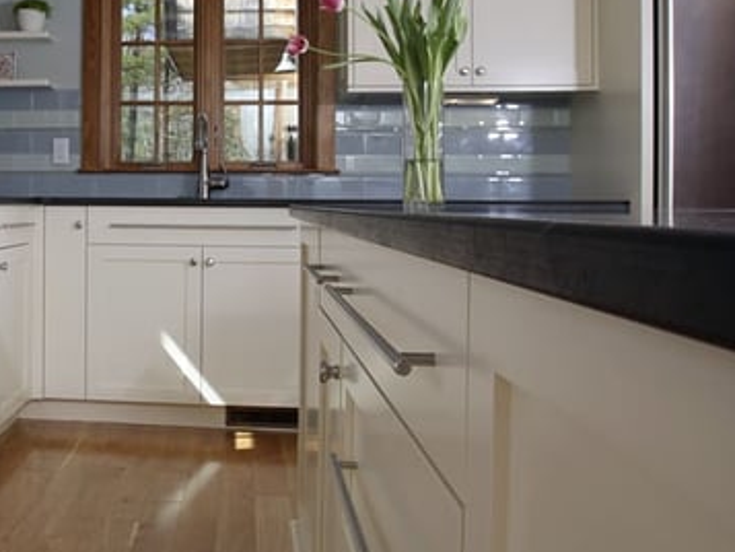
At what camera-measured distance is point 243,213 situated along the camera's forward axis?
3.91 m

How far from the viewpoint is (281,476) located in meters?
3.35

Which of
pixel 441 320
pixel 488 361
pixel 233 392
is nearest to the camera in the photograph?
pixel 488 361

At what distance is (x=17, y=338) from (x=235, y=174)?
4.50 feet

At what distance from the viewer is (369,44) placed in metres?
4.26

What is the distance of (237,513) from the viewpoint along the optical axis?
114 inches

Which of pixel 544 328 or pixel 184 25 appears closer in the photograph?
pixel 544 328

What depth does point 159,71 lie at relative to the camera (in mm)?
4542

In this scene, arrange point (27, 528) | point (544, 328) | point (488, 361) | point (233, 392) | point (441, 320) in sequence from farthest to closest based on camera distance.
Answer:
point (233, 392)
point (27, 528)
point (441, 320)
point (488, 361)
point (544, 328)

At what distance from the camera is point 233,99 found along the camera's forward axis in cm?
456

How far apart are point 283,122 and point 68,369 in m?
1.55

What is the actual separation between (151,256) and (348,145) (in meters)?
1.17

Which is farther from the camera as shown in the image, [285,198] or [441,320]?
[285,198]

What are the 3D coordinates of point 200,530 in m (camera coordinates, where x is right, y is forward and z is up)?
(-0.47, 2.71, -0.71)

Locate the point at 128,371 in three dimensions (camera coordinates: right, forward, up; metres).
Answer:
(-0.98, 3.91, -0.39)

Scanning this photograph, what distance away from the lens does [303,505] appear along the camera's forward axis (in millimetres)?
2165

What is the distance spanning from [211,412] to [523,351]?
11.6ft

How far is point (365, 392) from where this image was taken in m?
1.23

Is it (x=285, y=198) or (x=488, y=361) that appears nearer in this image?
(x=488, y=361)

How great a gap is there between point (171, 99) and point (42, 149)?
667mm

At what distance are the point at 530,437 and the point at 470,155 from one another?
13.6ft

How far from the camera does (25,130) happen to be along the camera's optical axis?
4449 millimetres

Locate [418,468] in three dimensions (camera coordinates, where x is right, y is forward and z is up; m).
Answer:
(0.04, 0.88, -0.17)
